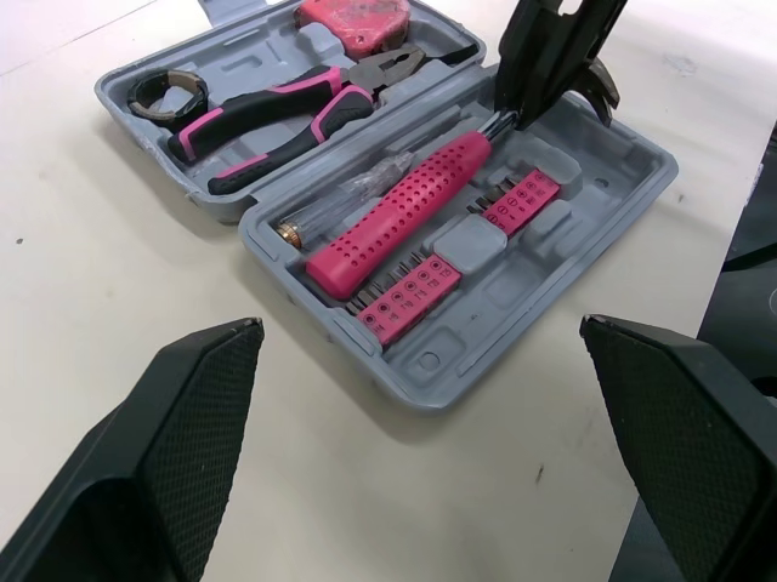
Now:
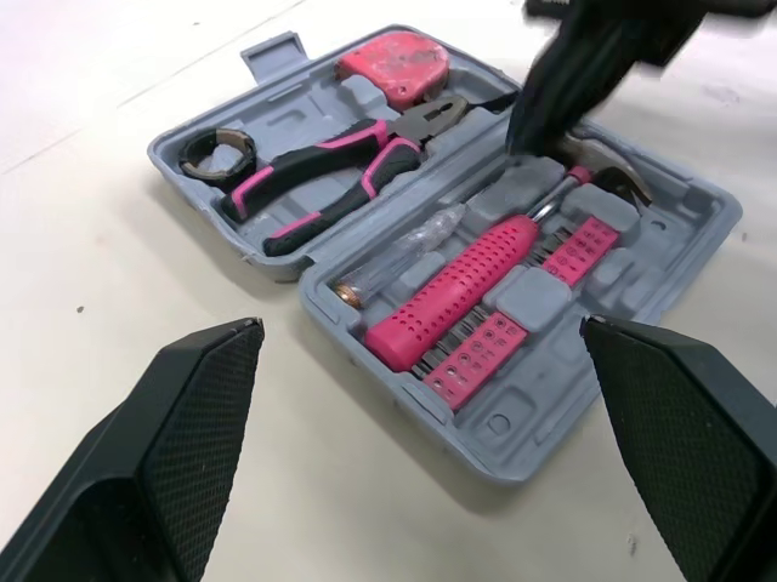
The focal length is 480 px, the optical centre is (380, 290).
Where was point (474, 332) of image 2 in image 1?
[409, 273]
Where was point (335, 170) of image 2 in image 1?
[289, 116]
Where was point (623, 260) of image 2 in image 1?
[561, 211]
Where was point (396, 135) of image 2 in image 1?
[350, 83]
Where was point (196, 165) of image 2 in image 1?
[146, 106]
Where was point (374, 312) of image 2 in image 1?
[315, 252]
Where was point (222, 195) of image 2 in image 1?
[169, 135]
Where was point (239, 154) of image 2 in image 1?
[190, 96]
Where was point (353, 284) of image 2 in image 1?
[295, 223]
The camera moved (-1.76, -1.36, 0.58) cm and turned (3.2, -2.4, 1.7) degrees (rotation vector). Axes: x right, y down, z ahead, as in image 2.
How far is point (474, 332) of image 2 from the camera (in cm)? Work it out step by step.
Match in image 1: (409, 273)
Lens distortion: small
Corrected for the turn = (409, 273) rotated by (-3.2, 2.4, -1.7) degrees = (429, 299)
Disparity in x = 429 - 474 = -45 px
Pixels from centre = 429 - 380 = 49 px
Depth = (focal length · move right - pixels from centre · move ahead) / disparity = (480 · (-1.76) - 49 · 0.58) / (-45) = (-844.8 - 28.42) / (-45) = -873.22 / (-45) = 19.4 cm
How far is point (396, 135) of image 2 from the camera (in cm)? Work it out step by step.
Match in image 1: (350, 83)
Lens distortion: small
Corrected for the turn = (350, 83) rotated by (-3.2, 2.4, -1.7) degrees = (365, 115)
Disparity in x = 365 - 396 = -31 px
Pixels from centre = 365 - 380 = -15 px
Depth = (focal length · move right - pixels from centre · move ahead) / disparity = (480 · (-1.76) - (-15) · 0.58) / (-31) = (-844.8 - (-8.7)) / (-31) = -836.1 / (-31) = 27.0 cm
